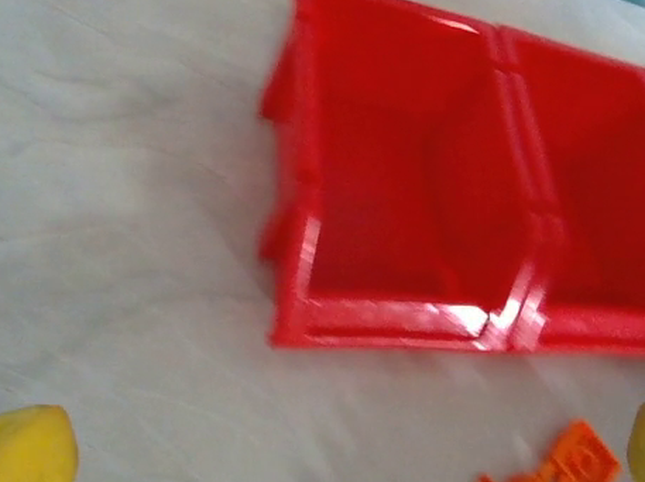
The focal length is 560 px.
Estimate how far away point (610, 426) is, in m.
0.320
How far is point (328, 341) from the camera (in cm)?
24.5
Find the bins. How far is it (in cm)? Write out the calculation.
Pixel: (398, 226)
Edge pixels: (530, 351), (537, 36)
Apparent span = sqrt((537 - 530)^2 + (351 - 36)^2) = 315 px
True span ≈ 18.1 cm
Distance = focal length * true span / apparent span = 560 * 18.1 / 315 = 32.2 cm
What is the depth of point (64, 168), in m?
0.268
